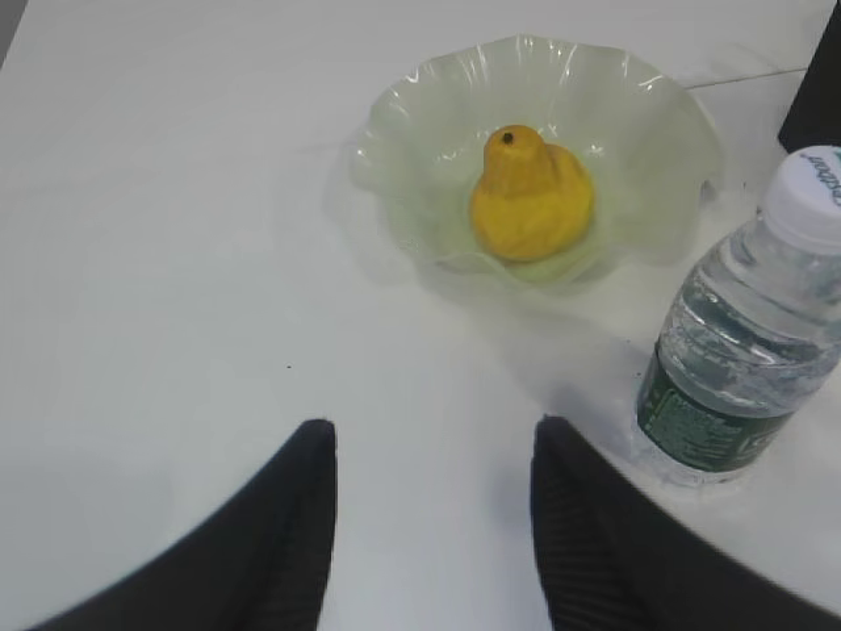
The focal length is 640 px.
The yellow pear is roughly 2.8 inches across.
Looking at the yellow pear and the ruffled green plate, the one further back is the ruffled green plate.
